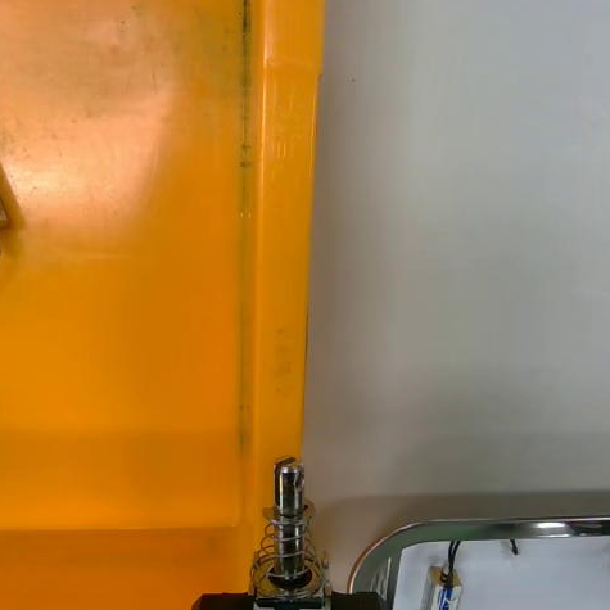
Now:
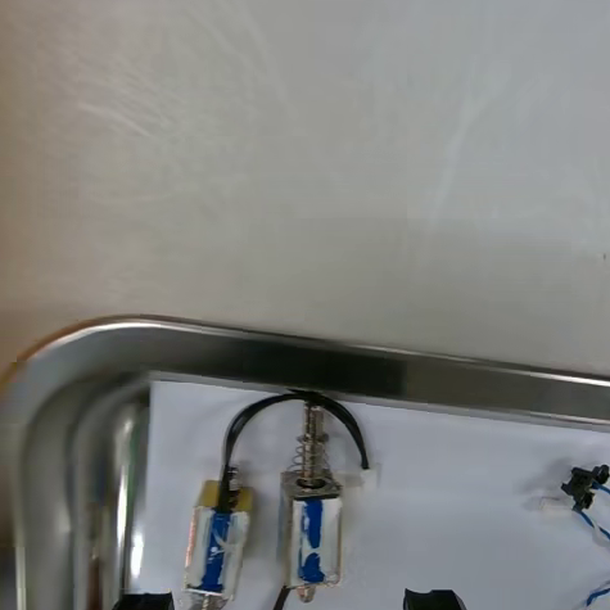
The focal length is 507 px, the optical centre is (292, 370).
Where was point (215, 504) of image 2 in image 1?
[441, 582]
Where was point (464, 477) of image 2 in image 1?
[567, 547]
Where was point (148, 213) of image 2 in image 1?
[402, 448]
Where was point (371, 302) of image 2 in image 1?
[515, 471]
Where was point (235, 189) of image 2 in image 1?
[445, 431]
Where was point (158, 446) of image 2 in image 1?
[405, 554]
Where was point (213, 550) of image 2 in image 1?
[443, 605]
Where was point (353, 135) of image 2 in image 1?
[504, 398]
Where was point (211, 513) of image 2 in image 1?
[442, 587]
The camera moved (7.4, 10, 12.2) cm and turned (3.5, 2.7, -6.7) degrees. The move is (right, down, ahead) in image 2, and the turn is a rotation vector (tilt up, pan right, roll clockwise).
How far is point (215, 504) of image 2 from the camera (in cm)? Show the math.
Same point in image 1: (441, 582)
Lens distortion: small
With the camera's turn undone = (441, 582) rotated by (-3.5, -2.7, 6.7) degrees = (391, 632)
Shift in x = 391 − 215 = 176 px
Pixels from centre = 391 − 292 = 99 px
Depth = (focal length × move right − pixels from centre × move ahead) ÷ shift = (507 × 7.4 − 99 × 12.2) ÷ 176 = (3751.8 − 1207.8) ÷ 176 = 2544 ÷ 176 = 14.5 cm
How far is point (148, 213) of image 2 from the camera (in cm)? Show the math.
Same point in image 1: (402, 448)
Lens distortion: small
With the camera's turn undone = (402, 448) rotated by (-3.5, -2.7, 6.7) degrees = (367, 490)
Shift in y = 490 − 213 = 277 px
Pixels from centre = 490 − 370 = 120 px
Depth = (focal length × move down − pixels from centre × move ahead) ÷ shift = (507 × 10 − 120 × 12.2) ÷ 277 = (5070 − 1464) ÷ 277 = 3606 ÷ 277 = 13.0 cm
